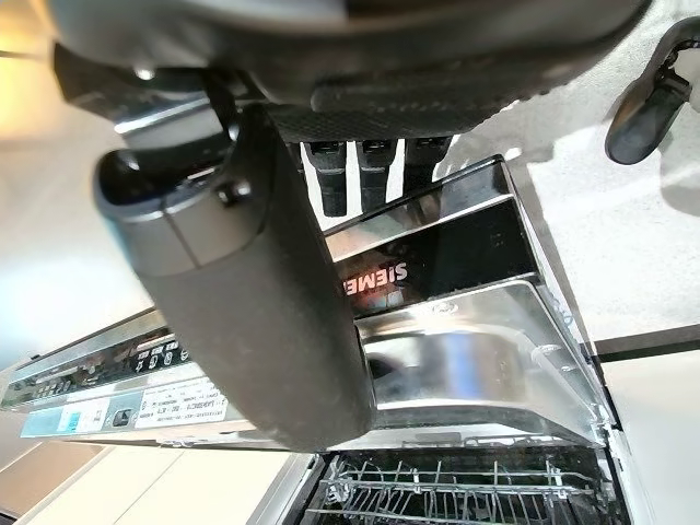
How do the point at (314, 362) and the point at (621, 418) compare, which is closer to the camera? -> That would be the point at (314, 362).
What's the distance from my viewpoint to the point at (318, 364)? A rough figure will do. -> Roughly 0.07 m from the viewpoint.
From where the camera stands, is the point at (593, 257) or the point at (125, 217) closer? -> The point at (125, 217) is nearer the lens.
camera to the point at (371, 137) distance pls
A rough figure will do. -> Roughly 0.08 m from the viewpoint.
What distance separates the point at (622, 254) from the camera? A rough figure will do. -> Maybe 0.63 m.
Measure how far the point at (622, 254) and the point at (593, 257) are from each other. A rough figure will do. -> Around 0.05 m, point to point.
